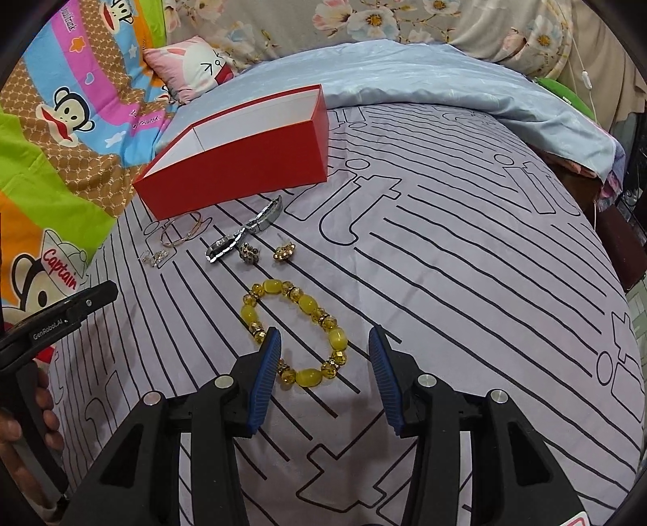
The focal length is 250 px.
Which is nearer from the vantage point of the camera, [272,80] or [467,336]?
[467,336]

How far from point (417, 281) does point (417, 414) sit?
0.104 meters

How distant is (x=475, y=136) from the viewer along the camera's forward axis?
0.255 meters

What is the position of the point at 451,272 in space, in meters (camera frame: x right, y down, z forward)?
(0.085, 0.000, 0.154)

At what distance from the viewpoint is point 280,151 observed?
20.6 cm

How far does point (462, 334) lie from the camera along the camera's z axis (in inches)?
5.10

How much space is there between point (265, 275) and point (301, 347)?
66 millimetres

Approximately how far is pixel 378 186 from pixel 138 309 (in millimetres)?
258

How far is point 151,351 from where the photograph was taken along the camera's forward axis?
162 mm

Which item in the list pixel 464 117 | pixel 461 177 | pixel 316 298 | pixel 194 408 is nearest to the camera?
pixel 194 408

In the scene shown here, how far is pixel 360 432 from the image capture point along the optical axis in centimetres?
11.1

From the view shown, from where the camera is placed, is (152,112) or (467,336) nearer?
(467,336)

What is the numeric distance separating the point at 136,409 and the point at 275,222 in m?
0.187

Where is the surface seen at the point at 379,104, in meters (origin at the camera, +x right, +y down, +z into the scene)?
(0.093, -0.288, 0.355)

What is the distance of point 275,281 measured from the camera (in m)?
0.174

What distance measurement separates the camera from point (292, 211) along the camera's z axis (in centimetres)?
22.1

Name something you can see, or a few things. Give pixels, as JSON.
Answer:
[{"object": "yellow bead bracelet", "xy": [294, 331]}]

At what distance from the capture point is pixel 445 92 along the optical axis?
1.044ft
